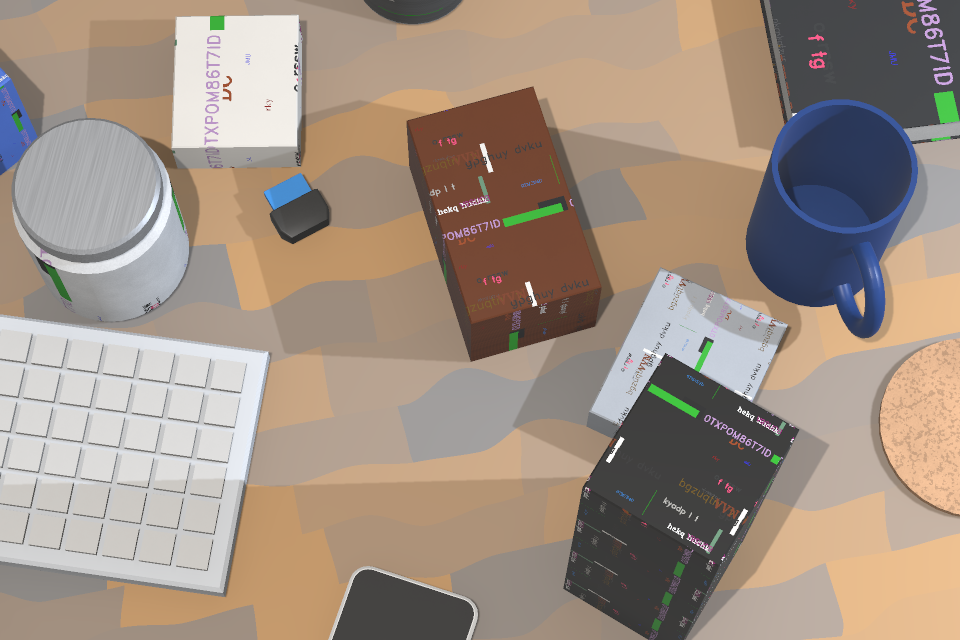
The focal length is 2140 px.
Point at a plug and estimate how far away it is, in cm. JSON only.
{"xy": [296, 209], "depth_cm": 115.1}
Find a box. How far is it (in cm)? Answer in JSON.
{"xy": [503, 223], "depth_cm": 109.5}
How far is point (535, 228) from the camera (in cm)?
109.5
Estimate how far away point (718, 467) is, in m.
0.91
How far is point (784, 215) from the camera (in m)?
1.06
